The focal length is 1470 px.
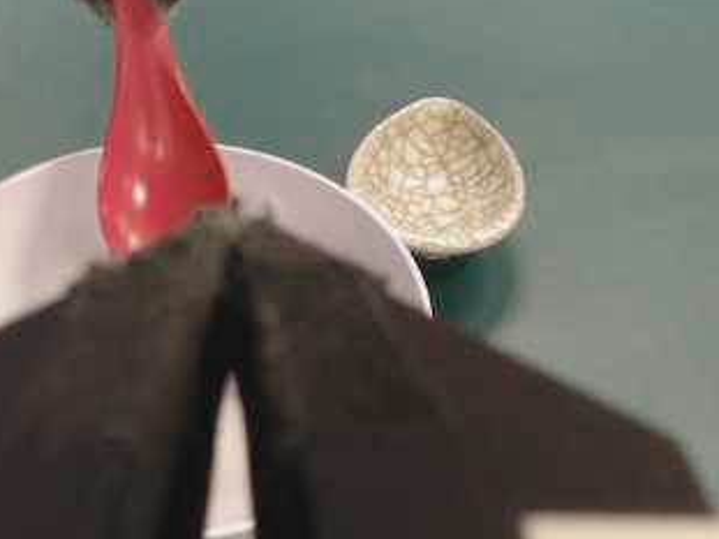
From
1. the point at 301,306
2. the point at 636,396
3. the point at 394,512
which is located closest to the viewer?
the point at 394,512

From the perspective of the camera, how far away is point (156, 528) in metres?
0.076

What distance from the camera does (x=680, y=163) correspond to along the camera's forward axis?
57.2cm

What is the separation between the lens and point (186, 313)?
0.294ft

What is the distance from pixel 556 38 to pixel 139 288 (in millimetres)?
553

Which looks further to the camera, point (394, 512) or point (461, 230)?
point (461, 230)

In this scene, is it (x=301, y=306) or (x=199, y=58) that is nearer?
(x=301, y=306)

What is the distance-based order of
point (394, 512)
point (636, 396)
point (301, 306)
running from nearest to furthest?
point (394, 512), point (301, 306), point (636, 396)

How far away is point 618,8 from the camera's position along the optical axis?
0.647m

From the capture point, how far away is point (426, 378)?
0.078 metres

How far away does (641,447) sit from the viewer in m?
0.073

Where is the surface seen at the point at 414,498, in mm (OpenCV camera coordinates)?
(2, 10, 66)

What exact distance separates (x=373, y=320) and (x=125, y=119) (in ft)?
0.878

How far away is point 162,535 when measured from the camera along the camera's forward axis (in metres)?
0.081

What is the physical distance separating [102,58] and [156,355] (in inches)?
21.11

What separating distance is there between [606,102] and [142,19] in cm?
31.2

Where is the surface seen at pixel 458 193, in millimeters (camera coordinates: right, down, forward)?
(35, -27, 526)

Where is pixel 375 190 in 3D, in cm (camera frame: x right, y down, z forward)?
(0.6, -2.8, 52.1)

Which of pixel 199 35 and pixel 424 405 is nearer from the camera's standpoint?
pixel 424 405

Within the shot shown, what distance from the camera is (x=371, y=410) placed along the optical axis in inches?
2.92

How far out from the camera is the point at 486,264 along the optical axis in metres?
0.525

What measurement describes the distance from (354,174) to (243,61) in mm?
110

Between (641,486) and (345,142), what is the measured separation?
50.5 cm
